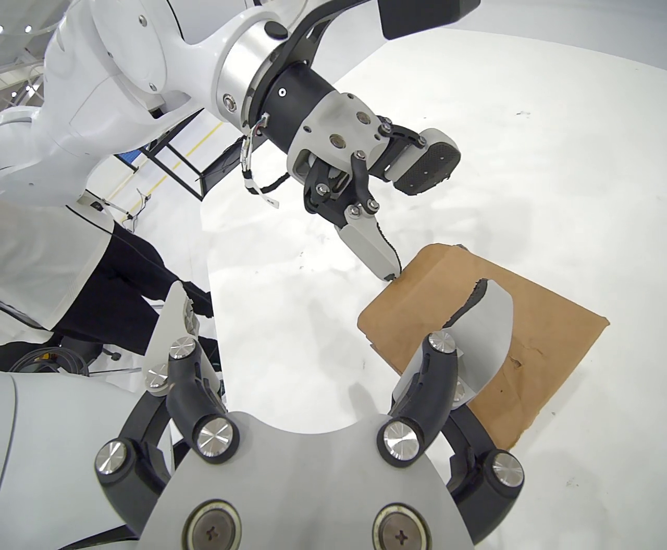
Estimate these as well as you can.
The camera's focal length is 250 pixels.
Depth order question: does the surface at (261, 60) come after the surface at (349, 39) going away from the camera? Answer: no
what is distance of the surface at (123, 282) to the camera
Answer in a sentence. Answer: Its depth is about 73.1 cm.
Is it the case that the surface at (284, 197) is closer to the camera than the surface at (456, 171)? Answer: no
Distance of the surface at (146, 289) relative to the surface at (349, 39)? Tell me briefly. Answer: Roughly 255.5 cm.
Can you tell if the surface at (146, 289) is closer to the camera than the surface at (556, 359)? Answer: no
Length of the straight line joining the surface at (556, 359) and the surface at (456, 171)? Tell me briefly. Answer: About 22.5 cm.
